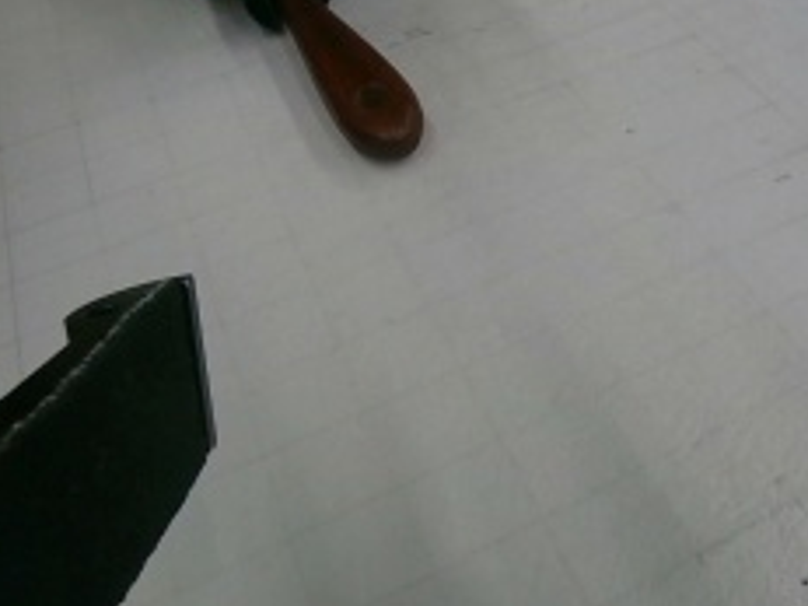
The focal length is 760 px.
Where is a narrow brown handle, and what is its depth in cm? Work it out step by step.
Location: (369, 99)
Endpoints: (320, 87), (369, 47)
Apparent size = sqrt((369 - 320)^2 + (87 - 47)^2) = 63 px
Physical size ≈ 1.9 cm
Depth = focal length * physical size / apparent size = 760 * 1.9 / 63 = 22.9 cm
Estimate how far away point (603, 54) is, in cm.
24.3
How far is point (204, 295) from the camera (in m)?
0.192
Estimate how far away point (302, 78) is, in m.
0.244
